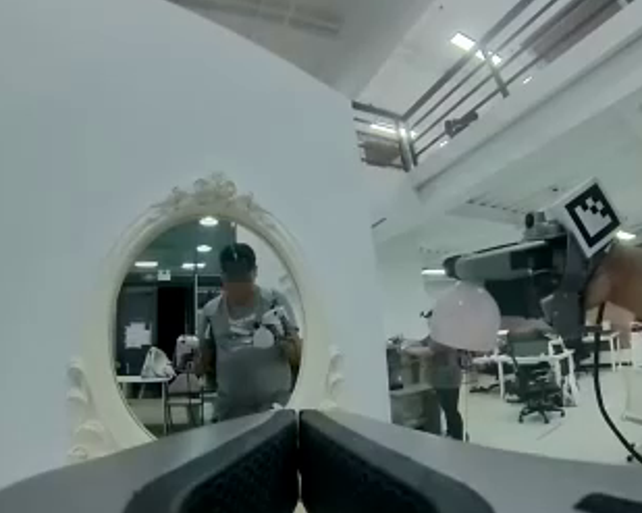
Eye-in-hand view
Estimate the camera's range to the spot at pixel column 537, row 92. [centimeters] 197 centimeters
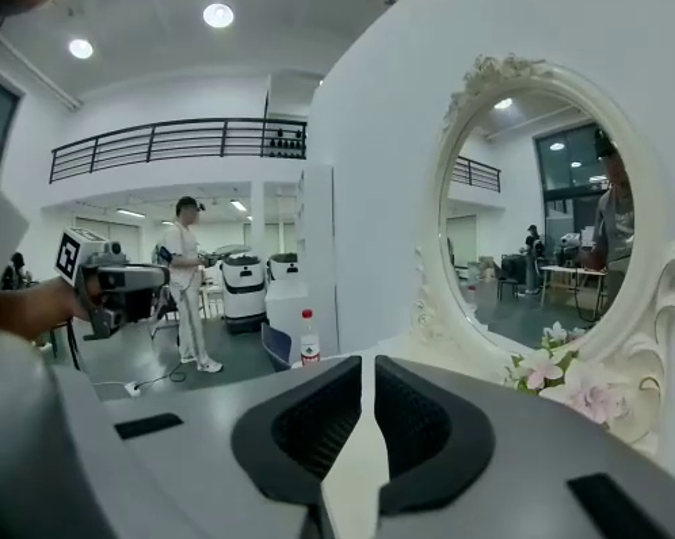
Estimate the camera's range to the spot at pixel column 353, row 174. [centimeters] 123 centimeters
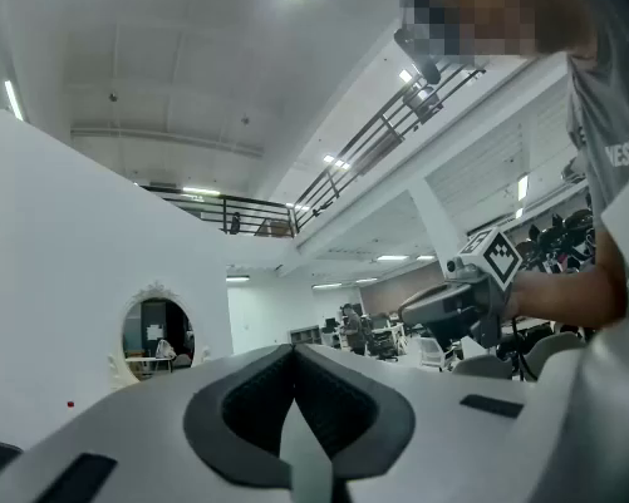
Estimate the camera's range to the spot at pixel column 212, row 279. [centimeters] 122 centimeters
